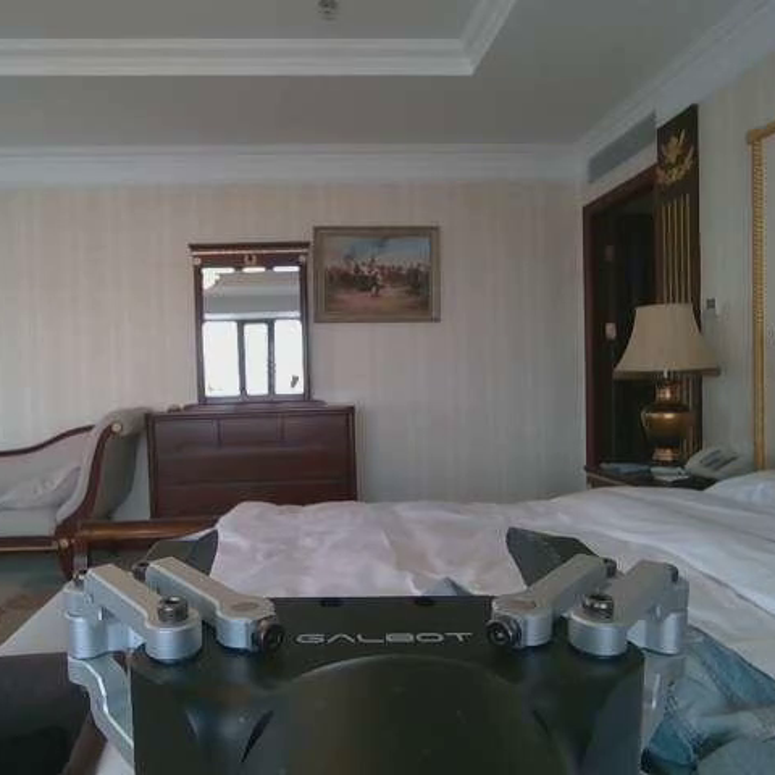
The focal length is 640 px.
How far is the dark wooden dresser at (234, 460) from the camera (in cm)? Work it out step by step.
Actual size: about 114.5 cm
Edge pixels: (149, 464), (353, 455)
Apparent size = sqrt((353 - 149)^2 + (464 - 455)^2) = 204 px
Depth = focal length * actual size / apparent size = 640 * 114.5 / 204 = 359.2 cm
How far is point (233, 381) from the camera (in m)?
4.002
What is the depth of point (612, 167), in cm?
371.5
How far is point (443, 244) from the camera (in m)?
4.091
